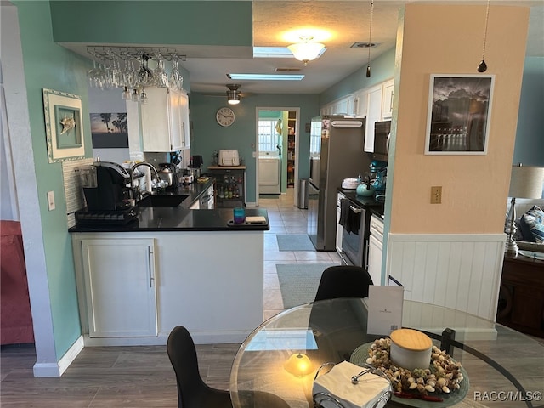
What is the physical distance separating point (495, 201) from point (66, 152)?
10.0 feet

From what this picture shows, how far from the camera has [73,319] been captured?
2.58 metres

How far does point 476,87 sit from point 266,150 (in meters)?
7.68

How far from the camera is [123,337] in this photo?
271 cm

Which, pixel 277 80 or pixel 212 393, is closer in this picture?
pixel 212 393

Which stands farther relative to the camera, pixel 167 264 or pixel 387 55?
pixel 387 55

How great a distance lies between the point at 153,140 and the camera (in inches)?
159

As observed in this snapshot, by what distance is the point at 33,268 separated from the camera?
7.34ft

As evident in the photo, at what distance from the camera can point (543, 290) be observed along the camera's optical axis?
2.82 m

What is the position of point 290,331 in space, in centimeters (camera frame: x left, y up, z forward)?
(-10, -67, 186)

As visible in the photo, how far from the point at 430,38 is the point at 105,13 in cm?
215

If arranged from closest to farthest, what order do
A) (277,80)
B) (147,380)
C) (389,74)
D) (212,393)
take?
(212,393)
(147,380)
(389,74)
(277,80)

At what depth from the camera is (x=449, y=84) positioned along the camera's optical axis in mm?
2410

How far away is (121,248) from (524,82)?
4.07 metres

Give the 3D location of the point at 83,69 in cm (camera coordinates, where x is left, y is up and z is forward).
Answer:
(144, 103, 272)

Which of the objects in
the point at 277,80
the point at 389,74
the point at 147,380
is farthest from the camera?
the point at 277,80

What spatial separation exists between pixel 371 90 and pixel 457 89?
1.96 metres

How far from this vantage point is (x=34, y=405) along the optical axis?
2.12m

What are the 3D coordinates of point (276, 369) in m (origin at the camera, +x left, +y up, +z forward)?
(-0.02, -0.73, 1.57)

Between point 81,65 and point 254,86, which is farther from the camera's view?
point 254,86

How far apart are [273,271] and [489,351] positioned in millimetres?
2669

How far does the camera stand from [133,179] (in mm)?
3207

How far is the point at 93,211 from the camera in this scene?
2598 millimetres
